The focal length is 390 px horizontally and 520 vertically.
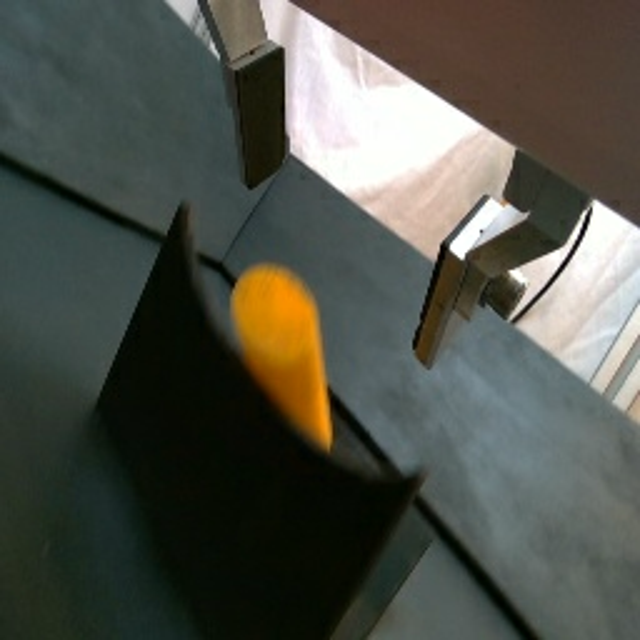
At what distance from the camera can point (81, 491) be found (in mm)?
130

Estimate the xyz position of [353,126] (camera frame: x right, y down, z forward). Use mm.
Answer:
(69, -247, 654)

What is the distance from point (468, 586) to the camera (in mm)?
267

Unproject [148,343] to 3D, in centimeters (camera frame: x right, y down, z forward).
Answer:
(-6.5, 0.6, 15.5)

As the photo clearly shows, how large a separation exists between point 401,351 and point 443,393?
0.051 metres

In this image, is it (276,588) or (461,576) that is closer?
(276,588)

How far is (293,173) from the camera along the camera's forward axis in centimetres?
56.9

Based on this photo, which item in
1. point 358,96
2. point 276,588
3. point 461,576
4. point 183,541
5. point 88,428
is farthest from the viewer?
point 358,96

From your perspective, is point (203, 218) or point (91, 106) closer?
point (91, 106)

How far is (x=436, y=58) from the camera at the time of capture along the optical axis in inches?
2.88

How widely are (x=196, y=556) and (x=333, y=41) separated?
72.8cm

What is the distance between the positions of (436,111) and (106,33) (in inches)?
17.42

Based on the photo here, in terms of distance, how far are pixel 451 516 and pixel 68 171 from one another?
0.369 metres

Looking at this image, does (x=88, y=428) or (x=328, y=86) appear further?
(x=328, y=86)

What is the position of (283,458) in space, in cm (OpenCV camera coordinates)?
(-0.9, 3.0, 11.6)

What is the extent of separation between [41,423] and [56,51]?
0.939 ft

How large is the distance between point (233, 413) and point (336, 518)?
0.043 meters

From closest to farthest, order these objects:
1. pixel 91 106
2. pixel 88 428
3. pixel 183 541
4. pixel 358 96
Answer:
pixel 183 541 < pixel 88 428 < pixel 91 106 < pixel 358 96

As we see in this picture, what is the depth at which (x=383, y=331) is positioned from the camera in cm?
40.5

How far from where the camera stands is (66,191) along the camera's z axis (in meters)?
0.317

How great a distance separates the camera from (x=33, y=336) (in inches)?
6.77

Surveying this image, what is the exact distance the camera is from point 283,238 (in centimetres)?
48.5

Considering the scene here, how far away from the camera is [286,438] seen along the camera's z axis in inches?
4.59
